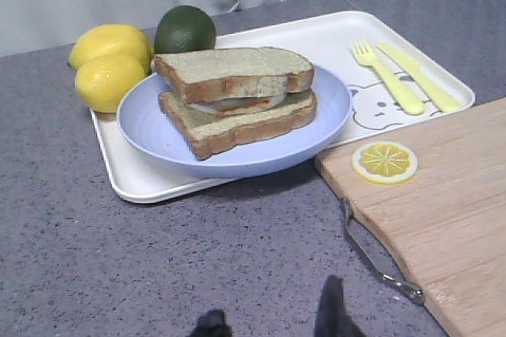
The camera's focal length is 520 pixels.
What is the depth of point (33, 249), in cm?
42.2
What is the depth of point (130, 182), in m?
0.471
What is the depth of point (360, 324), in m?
0.359
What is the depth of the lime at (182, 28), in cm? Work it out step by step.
Real size: about 6.5 cm
Opposite edges: (156, 30), (214, 27)
Size in pixels = sqrt((214 - 156)^2 + (30 - 27)^2) = 58 px
Distance = focal length * real size / size in pixels = 520 * 6.5 / 58 = 58.3 cm
